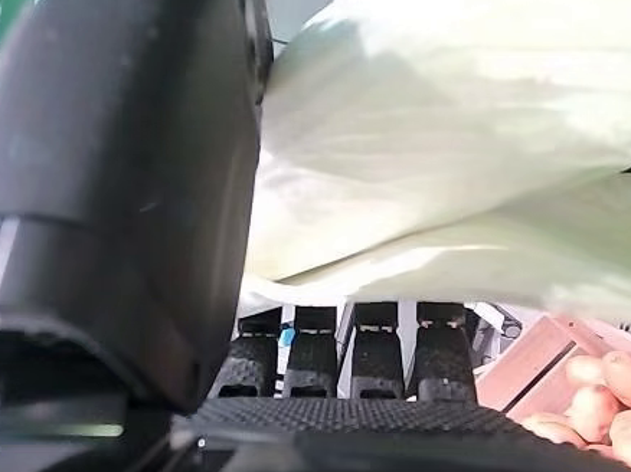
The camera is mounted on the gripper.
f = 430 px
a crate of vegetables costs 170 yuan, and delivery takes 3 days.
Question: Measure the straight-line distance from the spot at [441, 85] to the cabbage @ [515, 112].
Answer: about 1.7 centimeters

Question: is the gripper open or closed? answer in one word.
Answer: closed

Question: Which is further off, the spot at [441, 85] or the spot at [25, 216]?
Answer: the spot at [441, 85]

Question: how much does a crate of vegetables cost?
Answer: 170 yuan

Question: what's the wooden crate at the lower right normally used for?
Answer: it's normally used for holding and carrying things like produce.

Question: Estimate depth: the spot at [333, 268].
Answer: about 11.5 centimeters

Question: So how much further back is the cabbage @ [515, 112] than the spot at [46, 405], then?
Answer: about 4.1 centimeters

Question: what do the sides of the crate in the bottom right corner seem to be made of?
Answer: they seem to be made of wood.

